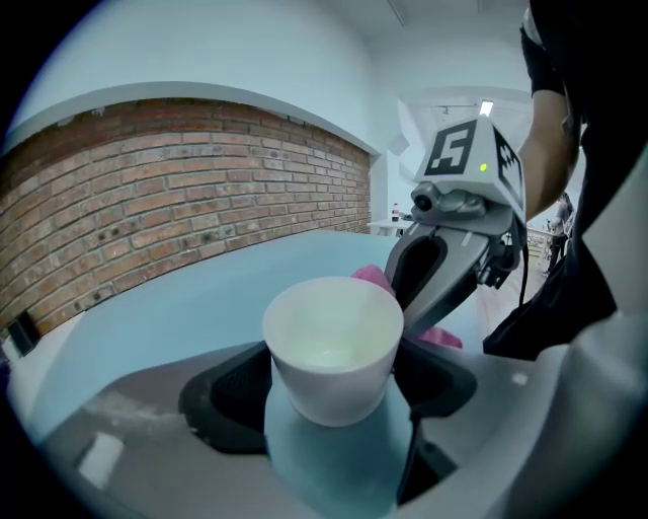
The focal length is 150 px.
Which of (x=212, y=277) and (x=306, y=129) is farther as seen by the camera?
(x=306, y=129)

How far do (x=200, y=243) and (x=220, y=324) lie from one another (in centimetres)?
46.6

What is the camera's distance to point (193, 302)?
8.59 inches

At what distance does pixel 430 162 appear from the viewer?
0.12 m

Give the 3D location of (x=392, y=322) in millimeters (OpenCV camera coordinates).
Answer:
(41, 38, 91)

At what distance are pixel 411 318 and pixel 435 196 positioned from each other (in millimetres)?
106

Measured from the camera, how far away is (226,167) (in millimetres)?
461

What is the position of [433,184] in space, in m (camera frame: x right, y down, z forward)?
(0.093, -0.070, 0.110)

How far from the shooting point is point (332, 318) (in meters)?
0.10

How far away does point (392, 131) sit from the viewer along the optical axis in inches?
41.36

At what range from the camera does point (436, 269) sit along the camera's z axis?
102 millimetres

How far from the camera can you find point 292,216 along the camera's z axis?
757mm

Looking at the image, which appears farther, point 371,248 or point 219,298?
point 371,248

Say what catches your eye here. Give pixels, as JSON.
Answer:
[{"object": "brick wall", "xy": [182, 172]}]

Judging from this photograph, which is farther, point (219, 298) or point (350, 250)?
point (350, 250)

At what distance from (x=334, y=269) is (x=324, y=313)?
221 millimetres

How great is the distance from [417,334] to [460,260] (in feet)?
0.21

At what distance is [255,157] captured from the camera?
529 millimetres
